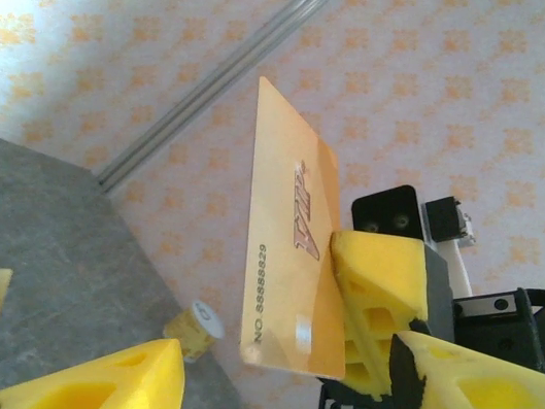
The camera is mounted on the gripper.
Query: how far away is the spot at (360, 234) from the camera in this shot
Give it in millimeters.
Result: Roughly 143 millimeters from the viewpoint.
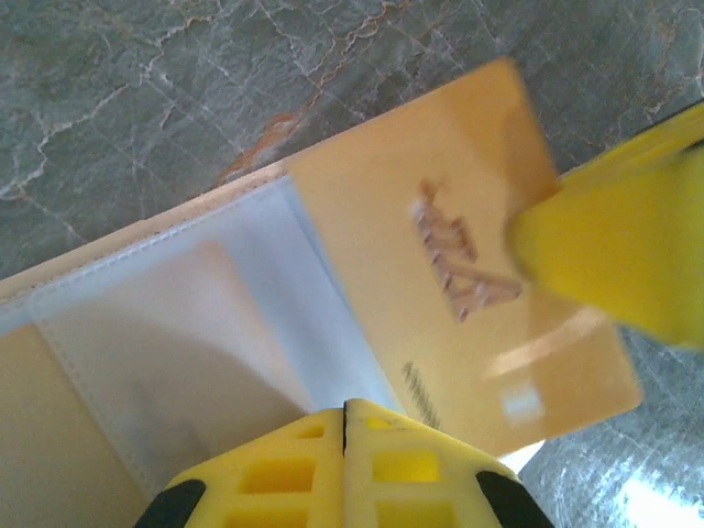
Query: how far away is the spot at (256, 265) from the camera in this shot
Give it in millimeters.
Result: Roughly 96 millimeters from the viewpoint.
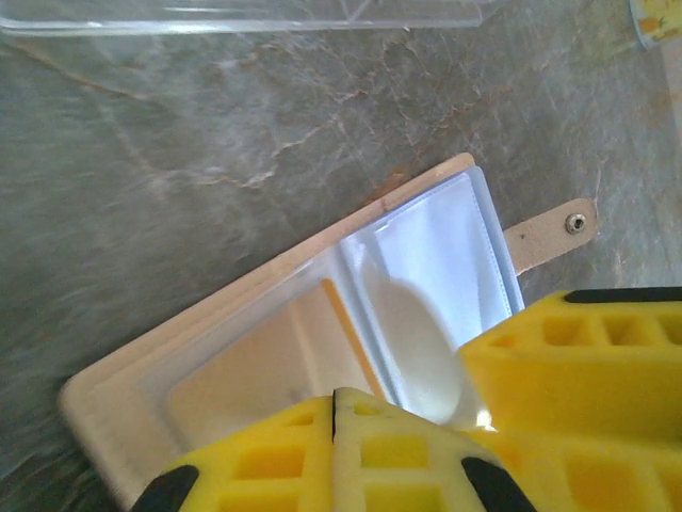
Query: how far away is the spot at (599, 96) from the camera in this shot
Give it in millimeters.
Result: Roughly 316 millimeters from the viewpoint.
